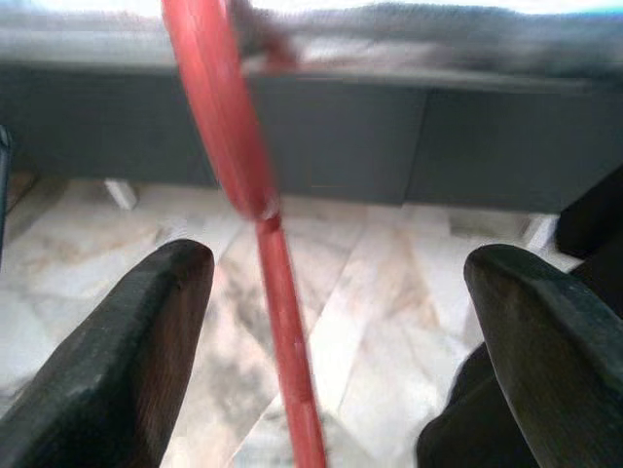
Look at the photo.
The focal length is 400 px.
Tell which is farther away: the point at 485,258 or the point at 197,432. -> The point at 197,432.
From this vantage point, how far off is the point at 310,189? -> 838 millimetres.
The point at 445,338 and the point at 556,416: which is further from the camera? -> The point at 445,338.
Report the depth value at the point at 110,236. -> 1072 millimetres.
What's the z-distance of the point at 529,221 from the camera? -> 1018 millimetres.
